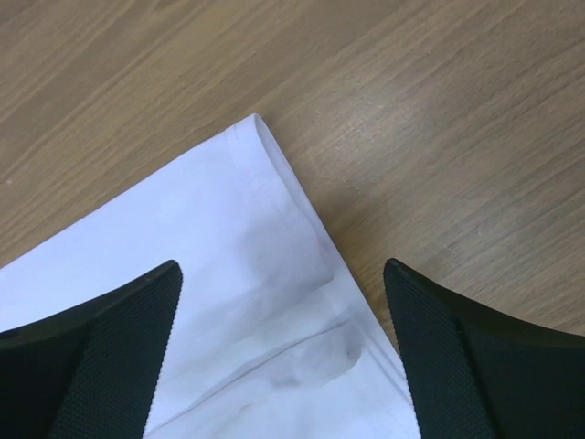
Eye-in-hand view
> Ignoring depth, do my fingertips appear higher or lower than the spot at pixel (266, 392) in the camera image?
Higher
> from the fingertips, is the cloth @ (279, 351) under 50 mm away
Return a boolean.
False
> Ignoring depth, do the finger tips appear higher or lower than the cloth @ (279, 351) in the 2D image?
Higher
